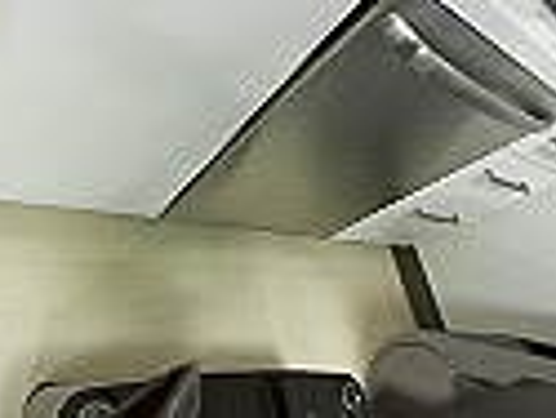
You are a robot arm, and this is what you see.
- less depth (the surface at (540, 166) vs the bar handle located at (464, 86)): the bar handle located at (464, 86)
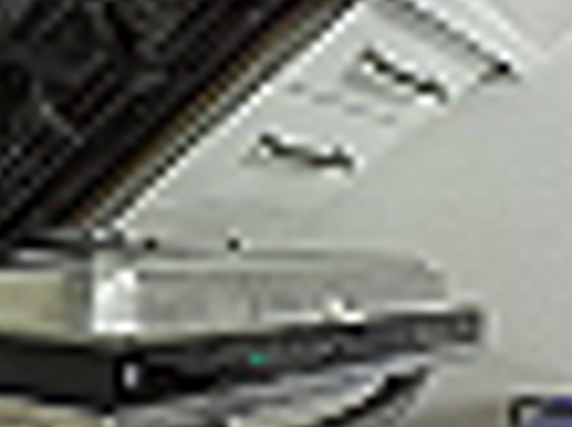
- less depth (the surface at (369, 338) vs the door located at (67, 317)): the door located at (67, 317)
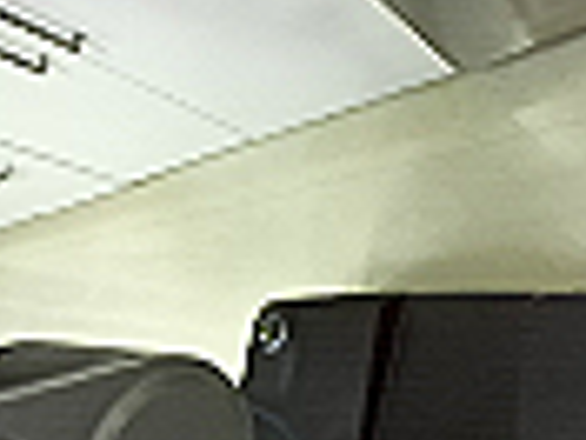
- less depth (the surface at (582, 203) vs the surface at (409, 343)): the surface at (409, 343)
